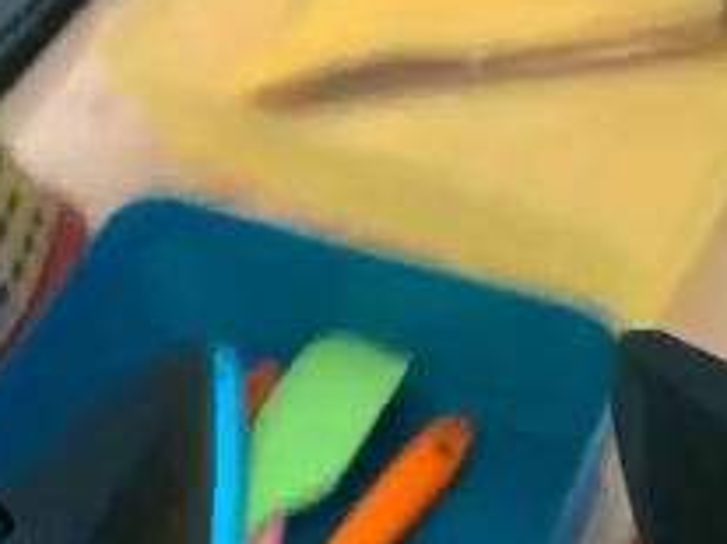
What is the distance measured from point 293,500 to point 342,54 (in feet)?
0.744

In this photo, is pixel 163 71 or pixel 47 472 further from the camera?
pixel 163 71

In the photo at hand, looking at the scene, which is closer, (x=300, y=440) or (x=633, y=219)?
(x=300, y=440)

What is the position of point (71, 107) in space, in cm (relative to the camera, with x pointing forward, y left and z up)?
(53.6, 14.1, 8.0)

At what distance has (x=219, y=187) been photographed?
484mm

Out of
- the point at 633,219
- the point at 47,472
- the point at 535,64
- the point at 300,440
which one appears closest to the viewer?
the point at 47,472

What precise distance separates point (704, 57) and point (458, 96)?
10.2cm

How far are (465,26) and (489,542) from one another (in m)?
0.243

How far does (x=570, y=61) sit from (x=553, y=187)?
69 millimetres

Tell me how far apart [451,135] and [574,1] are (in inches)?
3.52

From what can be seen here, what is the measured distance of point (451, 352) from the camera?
37.6 centimetres

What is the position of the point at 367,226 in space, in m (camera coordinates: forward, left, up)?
(0.438, -0.001, 0.018)

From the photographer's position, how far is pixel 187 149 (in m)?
0.490

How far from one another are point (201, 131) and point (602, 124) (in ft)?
0.537

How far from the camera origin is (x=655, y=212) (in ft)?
1.410

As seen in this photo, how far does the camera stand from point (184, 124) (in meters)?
0.474

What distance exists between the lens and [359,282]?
1.229 feet

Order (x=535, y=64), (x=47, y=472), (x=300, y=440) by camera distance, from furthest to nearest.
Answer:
(x=535, y=64) > (x=300, y=440) > (x=47, y=472)

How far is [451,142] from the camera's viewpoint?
472 mm

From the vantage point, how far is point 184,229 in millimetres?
400

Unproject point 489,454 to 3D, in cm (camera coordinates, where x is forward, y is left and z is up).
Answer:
(38.3, -4.1, -5.9)

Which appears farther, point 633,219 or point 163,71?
point 163,71

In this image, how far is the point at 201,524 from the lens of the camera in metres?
0.096
